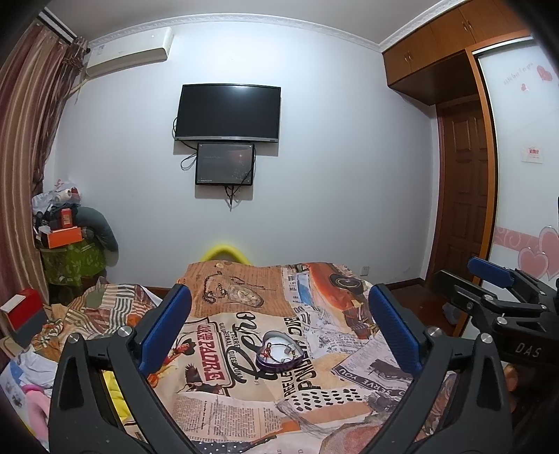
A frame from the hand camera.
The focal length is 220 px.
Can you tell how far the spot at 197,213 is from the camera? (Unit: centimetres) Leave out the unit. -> 147.7
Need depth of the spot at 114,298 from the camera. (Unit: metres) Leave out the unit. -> 0.786
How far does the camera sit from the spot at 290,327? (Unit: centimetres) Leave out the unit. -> 51.8
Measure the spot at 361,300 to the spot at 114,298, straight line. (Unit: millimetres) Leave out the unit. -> 1147
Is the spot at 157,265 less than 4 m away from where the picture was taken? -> Yes
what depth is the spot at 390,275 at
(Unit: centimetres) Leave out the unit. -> 195.6
